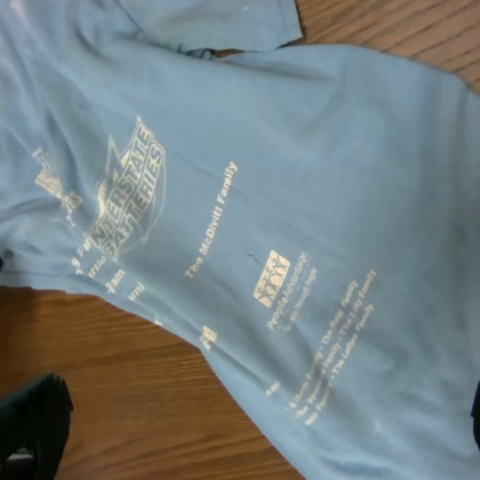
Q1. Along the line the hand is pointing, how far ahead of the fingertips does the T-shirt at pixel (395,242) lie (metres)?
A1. roughly 0.188 metres

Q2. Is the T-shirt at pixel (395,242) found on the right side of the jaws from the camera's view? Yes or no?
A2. yes

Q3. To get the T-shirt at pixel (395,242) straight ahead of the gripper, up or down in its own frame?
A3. down

